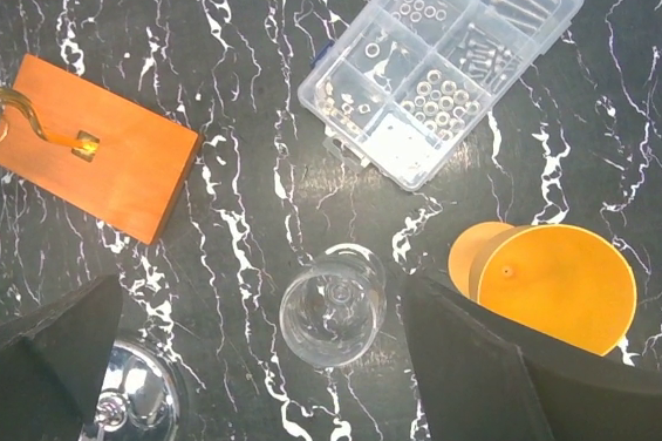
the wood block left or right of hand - Left.
